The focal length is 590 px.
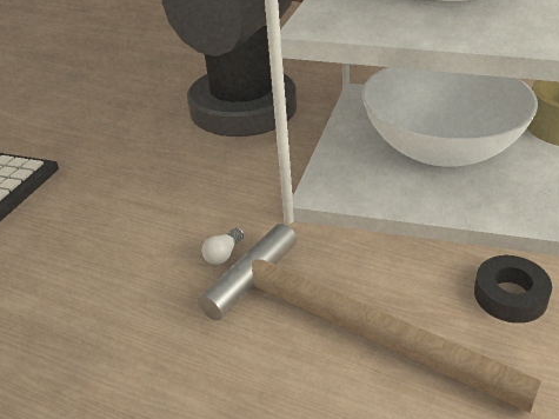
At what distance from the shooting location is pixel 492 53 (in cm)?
45.0

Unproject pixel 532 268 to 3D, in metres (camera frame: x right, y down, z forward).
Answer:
(0.224, 0.053, 0.508)

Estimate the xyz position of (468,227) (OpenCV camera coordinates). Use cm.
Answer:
(18.4, 1.8, 56.0)

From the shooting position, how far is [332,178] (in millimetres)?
641

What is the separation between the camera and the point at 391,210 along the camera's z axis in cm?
59.0

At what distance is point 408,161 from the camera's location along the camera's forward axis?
0.656m

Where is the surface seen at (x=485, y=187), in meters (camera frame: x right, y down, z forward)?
(0.218, -0.023, 0.608)

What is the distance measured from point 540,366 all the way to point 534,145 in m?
0.306

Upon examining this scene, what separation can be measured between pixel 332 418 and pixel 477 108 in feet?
1.411

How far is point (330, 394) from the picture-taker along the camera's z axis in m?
0.451

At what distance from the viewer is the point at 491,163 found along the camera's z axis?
2.108 feet

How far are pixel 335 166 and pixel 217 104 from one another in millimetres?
189

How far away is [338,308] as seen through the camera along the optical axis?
48.7 centimetres

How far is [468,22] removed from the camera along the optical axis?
502 mm

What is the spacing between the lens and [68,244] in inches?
24.20
